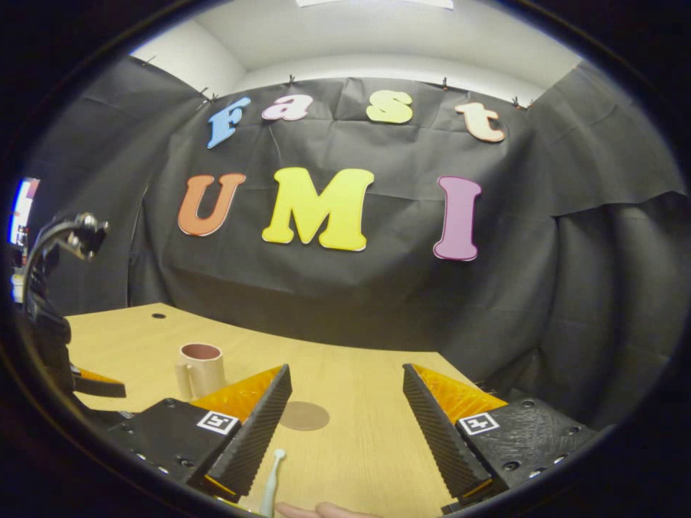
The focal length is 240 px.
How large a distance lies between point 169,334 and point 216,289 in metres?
0.287

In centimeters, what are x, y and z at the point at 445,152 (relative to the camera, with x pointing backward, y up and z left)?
(-72.1, 45.1, -36.5)

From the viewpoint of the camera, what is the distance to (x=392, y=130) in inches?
30.41

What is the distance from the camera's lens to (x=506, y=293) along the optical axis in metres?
0.641

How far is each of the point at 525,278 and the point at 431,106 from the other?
89.0 cm

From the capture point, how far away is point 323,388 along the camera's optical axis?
43.1 centimetres

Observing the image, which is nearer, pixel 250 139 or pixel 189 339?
pixel 189 339

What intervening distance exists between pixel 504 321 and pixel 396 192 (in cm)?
63.1

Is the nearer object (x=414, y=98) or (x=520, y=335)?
(x=520, y=335)

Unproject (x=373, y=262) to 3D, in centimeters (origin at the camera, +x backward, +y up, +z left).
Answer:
(-71.5, -1.4, -8.8)

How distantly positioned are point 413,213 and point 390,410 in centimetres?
62.3

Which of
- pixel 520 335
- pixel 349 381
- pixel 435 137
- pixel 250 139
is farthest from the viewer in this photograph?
pixel 250 139

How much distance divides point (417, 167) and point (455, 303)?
545mm

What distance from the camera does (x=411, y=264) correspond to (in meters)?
0.696

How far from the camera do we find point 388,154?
759 millimetres

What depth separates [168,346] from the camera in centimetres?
44.1

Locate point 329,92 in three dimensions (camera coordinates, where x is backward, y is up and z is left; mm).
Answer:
(-829, 904, 86)

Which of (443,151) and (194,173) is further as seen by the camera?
(194,173)

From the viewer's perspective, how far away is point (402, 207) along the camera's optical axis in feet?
2.349

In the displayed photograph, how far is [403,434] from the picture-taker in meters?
0.272

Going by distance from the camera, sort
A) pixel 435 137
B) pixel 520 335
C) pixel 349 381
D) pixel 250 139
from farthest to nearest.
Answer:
pixel 250 139
pixel 435 137
pixel 520 335
pixel 349 381

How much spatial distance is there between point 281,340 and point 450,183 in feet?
2.663

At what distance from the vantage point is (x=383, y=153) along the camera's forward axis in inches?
30.00
